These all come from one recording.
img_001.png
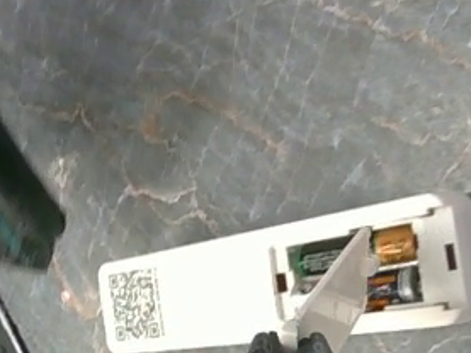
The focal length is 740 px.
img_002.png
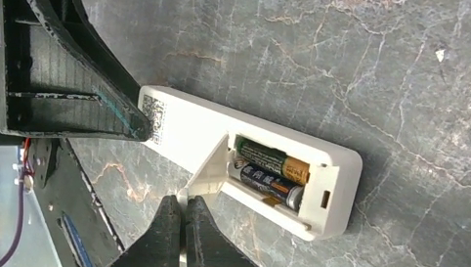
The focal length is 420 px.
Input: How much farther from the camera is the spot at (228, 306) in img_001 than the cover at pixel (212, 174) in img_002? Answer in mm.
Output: 70
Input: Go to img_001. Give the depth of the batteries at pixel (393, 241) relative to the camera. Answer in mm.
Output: 196
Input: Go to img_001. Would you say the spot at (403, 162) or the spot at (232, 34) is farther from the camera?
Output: spot at (232, 34)
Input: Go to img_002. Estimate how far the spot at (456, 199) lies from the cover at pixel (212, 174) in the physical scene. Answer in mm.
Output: 83
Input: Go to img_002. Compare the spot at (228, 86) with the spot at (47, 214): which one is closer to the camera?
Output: spot at (228, 86)
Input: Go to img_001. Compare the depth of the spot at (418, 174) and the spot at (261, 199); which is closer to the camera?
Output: spot at (418, 174)
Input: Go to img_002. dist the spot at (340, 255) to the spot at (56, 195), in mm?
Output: 361
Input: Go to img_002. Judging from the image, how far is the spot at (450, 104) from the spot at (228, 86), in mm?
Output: 112
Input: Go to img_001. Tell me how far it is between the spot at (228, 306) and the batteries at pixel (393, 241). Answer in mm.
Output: 65
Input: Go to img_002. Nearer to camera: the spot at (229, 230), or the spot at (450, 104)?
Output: spot at (450, 104)
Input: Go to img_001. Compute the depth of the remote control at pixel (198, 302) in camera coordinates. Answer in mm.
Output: 246
